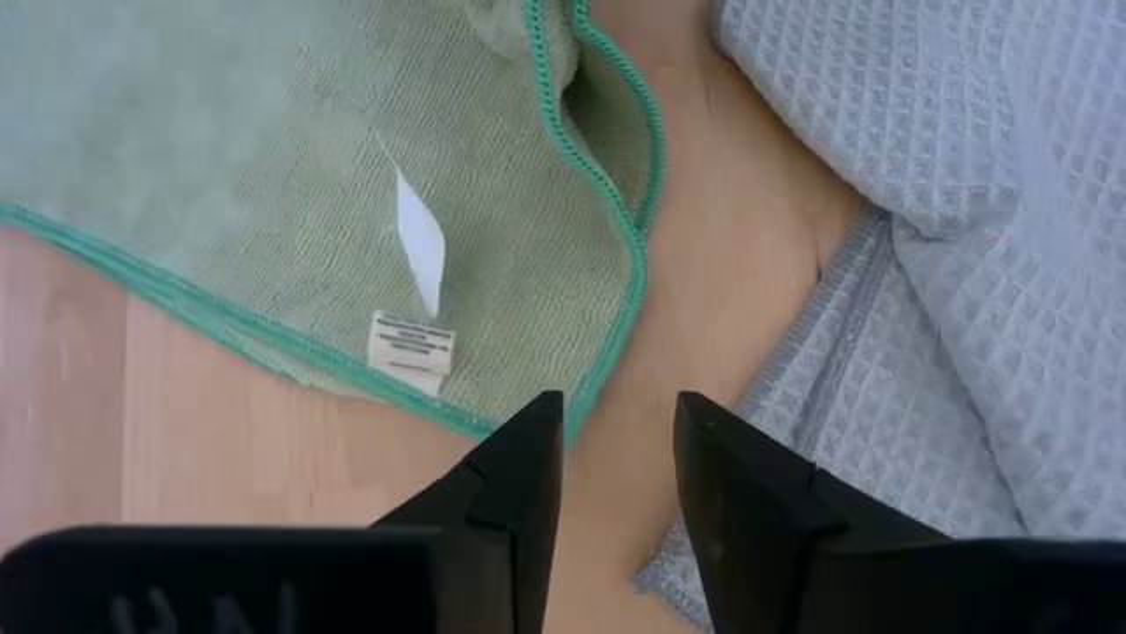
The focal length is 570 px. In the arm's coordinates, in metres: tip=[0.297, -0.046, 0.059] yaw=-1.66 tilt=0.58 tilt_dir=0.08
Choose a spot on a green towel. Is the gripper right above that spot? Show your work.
Green towel: at (217, 120)
Where the gripper would land: (626, 433)
Error right in the image ≈ -0.147 m
Error up in the image ≈ 0.113 m
Image right, in the arm's axes = (cos(yaw), sin(yaw)) = (cos(-1.66), sin(-1.66)) = (-0.089, -0.996)
Image up, in the arm's axes = (-sin(yaw), cos(yaw)) = (0.996, -0.089)
Move = error right * image right + error up * image up = -0.147 * (-0.089, -0.996) + 0.113 * (0.996, -0.089) = (0.126, 0.136) m
New position = tip + move = (0.297, -0.046) + (0.126, 0.136) = (0.423, 0.090) m
Distance to move = sqrt(0.126^2 + 0.136^2) = 0.185 m
Lined up (within 0.02 m)? 0.185 >= 0.02, so no
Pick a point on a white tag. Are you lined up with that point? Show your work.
White tag: at (419, 231)
Where the gripper would land: (626, 433)
Error right in the image ≈ -0.068 m
Error up in the image ≈ 0.067 m
Image right, in the arm's axes = (cos(yaw), sin(yaw)) = (cos(-1.66), sin(-1.66)) = (-0.089, -0.996)
Image up, in the arm's axes = (-sin(yaw), cos(yaw)) = (0.996, -0.089)
Move = error right * image right + error up * image up = -0.068 * (-0.089, -0.996) + 0.067 * (0.996, -0.089) = (0.073, 0.062) m
New position = tip + move = (0.297, -0.046) + (0.073, 0.062) = (0.370, 0.016) m
Distance to move = sqrt(0.073^2 + 0.062^2) = 0.096 m
Lined up (within 0.02 m)? 0.096 >= 0.02, so no
